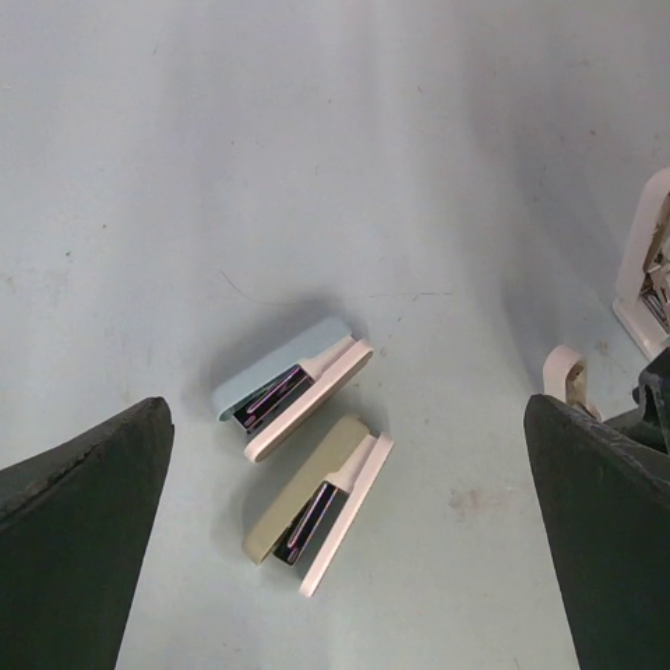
1. Side of the stapler near (268,397) with respect to the end effector: left or right?
A) right B) left
B
2. Along the tool's pointing axis, how far past the tip is the stapler near (268,397)?
A) 3.1 centimeters B) 6.3 centimeters C) 12.6 centimeters
C
